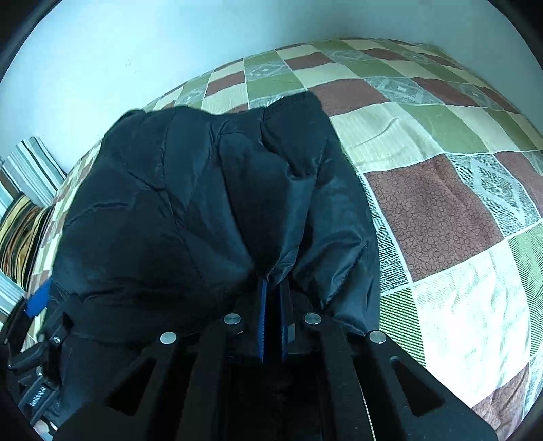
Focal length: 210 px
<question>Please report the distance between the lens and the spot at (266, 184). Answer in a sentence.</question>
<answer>From the viewpoint of this photo, the spot at (266, 184) is 13.5 cm away.</answer>
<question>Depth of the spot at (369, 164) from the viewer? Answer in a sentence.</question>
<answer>Looking through the camera, the spot at (369, 164) is about 16.2 cm away.</answer>
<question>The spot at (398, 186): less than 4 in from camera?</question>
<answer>no</answer>
